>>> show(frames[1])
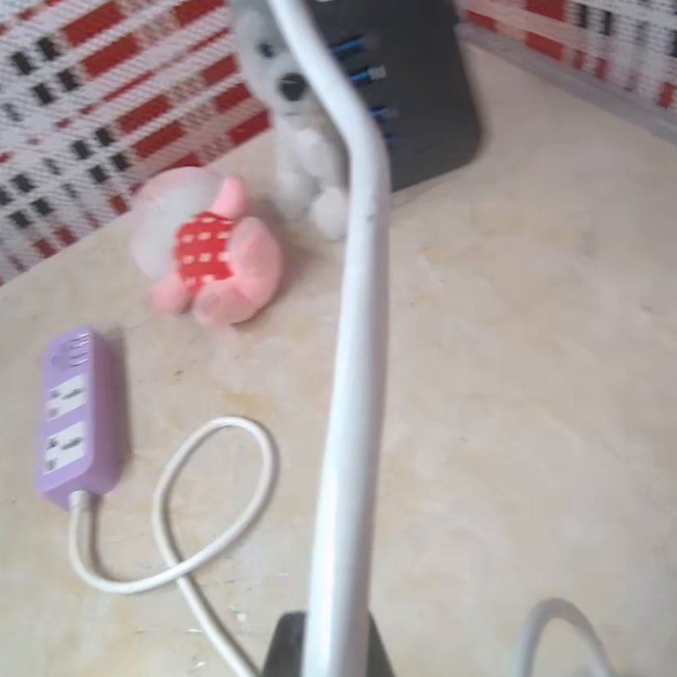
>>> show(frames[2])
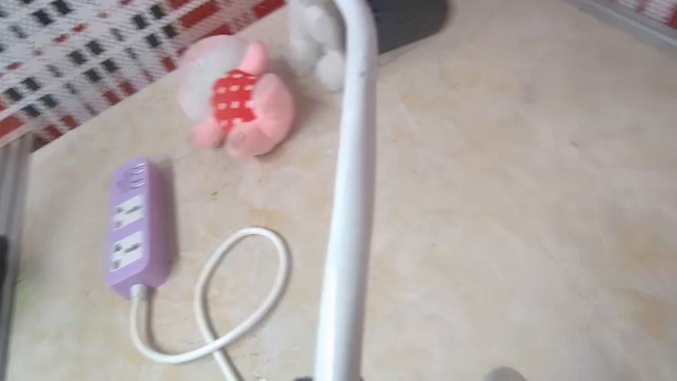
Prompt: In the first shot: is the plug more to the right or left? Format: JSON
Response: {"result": "left"}

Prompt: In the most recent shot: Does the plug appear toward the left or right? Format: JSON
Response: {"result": "left"}

